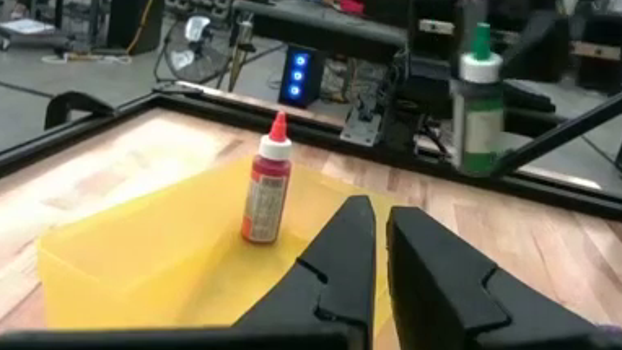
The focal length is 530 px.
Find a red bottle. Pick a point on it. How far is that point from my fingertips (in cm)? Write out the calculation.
Where the fingertips would meet: at (387, 222), depth ≈ 11.0 cm
Red bottle: at (271, 168), depth ≈ 46.8 cm
Ahead = object depth - fingertip depth = 46.8 - 11.0 = 35.8 cm
Right of the fingertips ≈ -7.0 cm
Down from the fingertips ≈ 1.5 cm
Distance = √(ahead² + right² + down²) = √(35.8² + (-7.0)² + 1.5²) = 36.5 cm
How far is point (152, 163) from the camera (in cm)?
68.8
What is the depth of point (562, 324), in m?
0.06
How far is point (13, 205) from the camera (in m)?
0.53
